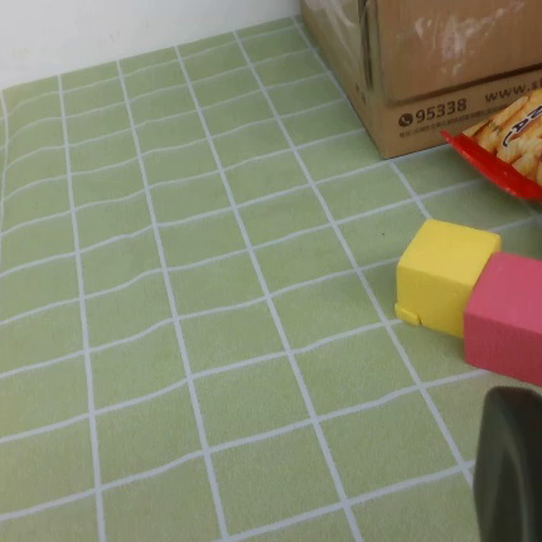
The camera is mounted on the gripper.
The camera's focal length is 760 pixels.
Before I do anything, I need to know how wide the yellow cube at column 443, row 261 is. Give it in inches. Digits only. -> 1.4
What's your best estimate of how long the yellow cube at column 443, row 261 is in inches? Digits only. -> 1.9
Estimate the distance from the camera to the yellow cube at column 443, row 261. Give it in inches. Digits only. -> 13.2
